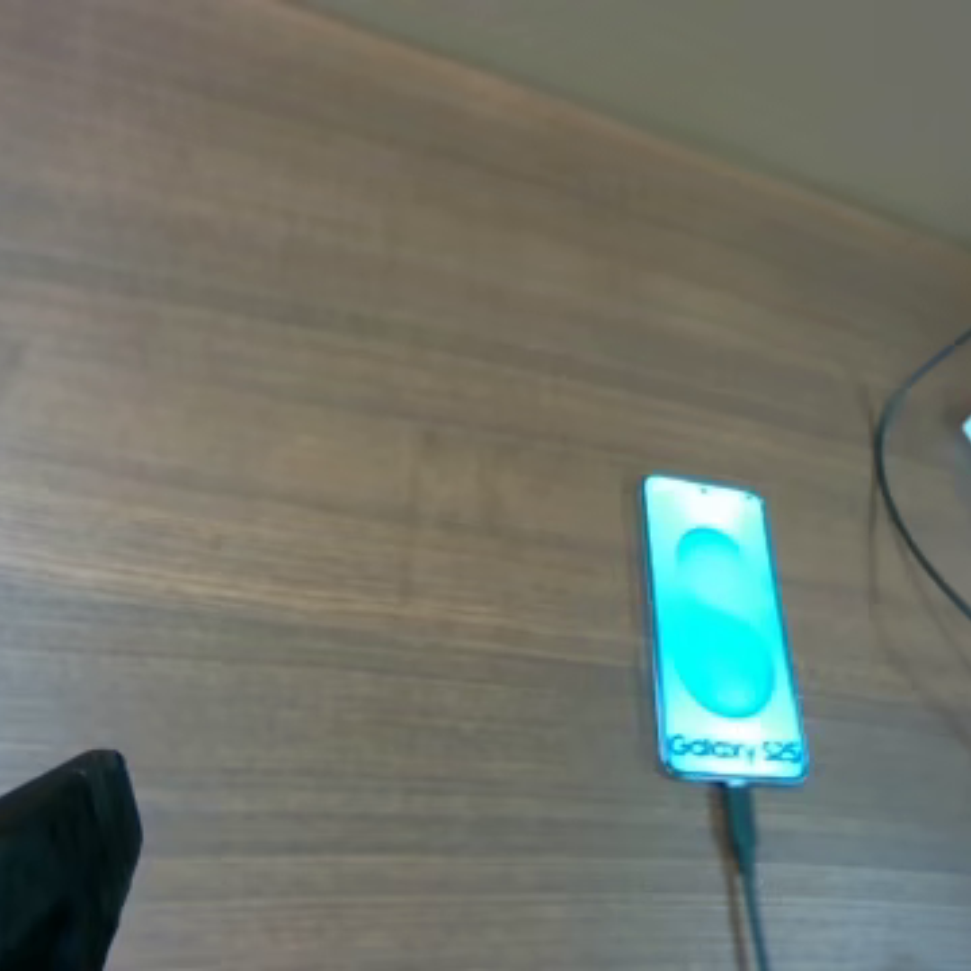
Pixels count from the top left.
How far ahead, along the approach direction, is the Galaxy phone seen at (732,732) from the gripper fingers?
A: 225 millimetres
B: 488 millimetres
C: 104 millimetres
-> A
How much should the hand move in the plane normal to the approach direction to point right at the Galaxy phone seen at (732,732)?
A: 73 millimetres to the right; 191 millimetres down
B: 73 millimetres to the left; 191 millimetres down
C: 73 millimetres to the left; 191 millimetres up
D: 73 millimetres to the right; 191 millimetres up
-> A
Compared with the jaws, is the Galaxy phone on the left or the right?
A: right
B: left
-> A
